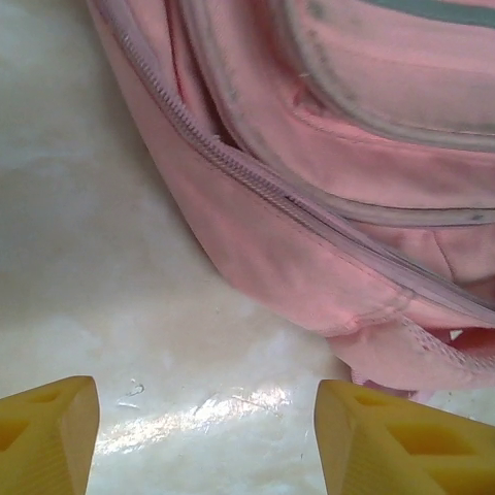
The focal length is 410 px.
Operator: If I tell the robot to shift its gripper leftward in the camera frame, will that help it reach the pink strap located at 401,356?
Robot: no
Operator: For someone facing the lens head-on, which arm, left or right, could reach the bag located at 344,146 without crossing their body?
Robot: left
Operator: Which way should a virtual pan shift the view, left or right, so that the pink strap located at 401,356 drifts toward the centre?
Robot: right
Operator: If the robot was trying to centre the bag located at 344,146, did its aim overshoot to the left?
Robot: yes
